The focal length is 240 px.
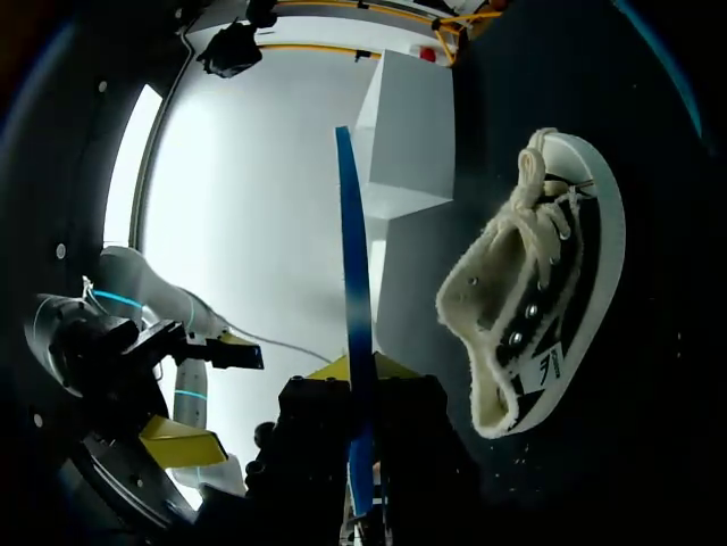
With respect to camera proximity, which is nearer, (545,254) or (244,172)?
(545,254)

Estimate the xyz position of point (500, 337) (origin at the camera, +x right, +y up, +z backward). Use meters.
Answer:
(0.073, -0.037, -0.112)

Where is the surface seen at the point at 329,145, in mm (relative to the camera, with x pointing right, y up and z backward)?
(-235, 837, -1450)

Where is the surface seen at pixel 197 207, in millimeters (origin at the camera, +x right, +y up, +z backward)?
(-1166, 432, -1334)

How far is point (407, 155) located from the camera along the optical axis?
0.338 metres

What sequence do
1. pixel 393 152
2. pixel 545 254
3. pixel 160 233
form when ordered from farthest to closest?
pixel 160 233
pixel 393 152
pixel 545 254

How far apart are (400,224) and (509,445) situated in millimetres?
541

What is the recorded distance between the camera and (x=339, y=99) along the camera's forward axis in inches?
54.99

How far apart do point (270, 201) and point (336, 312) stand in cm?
85.2

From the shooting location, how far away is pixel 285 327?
1531mm

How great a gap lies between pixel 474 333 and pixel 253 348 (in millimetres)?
171

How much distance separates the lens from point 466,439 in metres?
0.238

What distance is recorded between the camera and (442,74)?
329 mm

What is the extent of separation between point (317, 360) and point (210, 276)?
0.946m

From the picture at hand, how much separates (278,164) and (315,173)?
25.8 centimetres

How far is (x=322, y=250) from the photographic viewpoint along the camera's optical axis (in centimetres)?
153.3

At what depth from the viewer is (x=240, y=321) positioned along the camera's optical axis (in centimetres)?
146.7

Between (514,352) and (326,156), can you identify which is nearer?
(514,352)

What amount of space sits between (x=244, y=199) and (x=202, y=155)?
0.531 meters

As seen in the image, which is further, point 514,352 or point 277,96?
point 277,96

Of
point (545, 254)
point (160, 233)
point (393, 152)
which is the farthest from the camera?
point (160, 233)

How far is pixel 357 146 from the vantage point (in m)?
0.682

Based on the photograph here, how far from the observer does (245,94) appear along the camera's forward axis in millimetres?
1290
